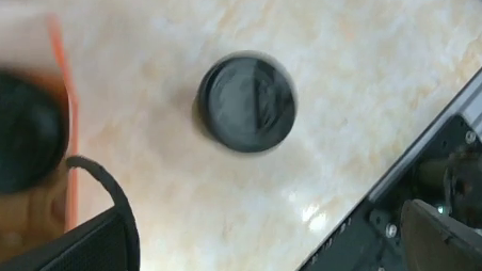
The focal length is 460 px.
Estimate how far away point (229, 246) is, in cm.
51.0
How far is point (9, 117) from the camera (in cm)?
33.3
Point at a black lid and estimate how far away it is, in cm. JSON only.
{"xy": [245, 94], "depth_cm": 39.5}
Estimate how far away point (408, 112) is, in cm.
60.0
